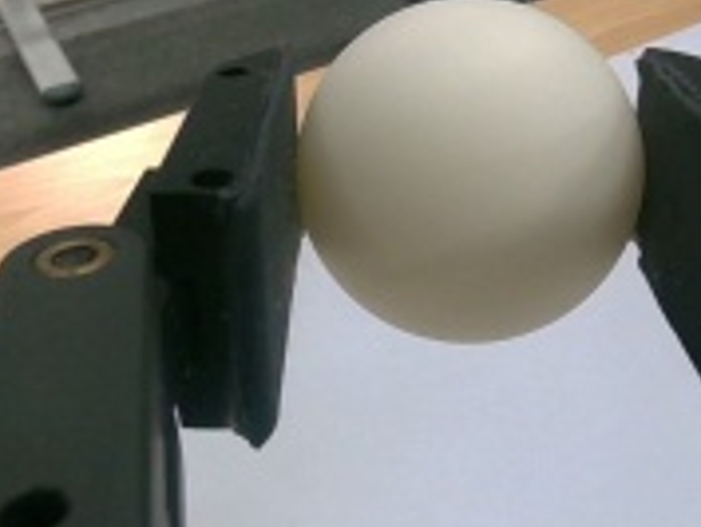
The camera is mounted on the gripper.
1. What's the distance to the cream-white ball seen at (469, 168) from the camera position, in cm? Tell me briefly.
From the lens, the cream-white ball seen at (469, 168) is about 9.8cm away.
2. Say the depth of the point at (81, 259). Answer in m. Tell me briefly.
The point at (81, 259) has a depth from the camera of 0.080m.
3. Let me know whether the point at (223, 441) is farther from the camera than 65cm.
Nope.
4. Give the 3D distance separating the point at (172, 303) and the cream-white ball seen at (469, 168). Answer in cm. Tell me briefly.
The distance of the point at (172, 303) from the cream-white ball seen at (469, 168) is about 3.7cm.
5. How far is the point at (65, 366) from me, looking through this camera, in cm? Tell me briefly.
Along the camera's viewing axis, the point at (65, 366) is 6.6cm out.
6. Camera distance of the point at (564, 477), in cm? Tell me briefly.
The distance between the lens and the point at (564, 477) is 33.0cm.
